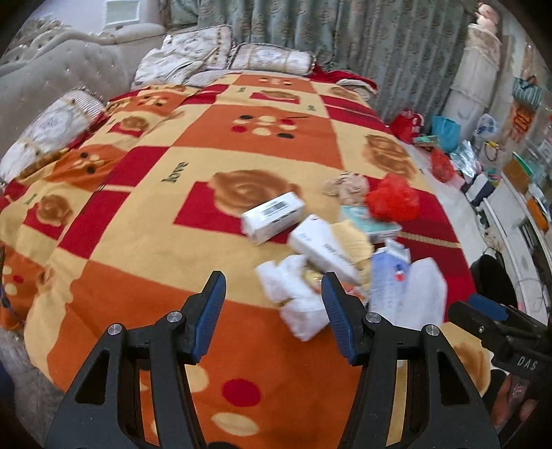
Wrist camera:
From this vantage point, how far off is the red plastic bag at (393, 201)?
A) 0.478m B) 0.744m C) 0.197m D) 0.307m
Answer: C)
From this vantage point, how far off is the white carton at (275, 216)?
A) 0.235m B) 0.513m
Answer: A)
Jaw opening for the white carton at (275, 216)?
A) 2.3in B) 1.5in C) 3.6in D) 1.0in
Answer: B)
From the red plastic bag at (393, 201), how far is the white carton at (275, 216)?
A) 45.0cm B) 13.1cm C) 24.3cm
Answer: B)
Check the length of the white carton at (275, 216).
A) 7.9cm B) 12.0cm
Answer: A)
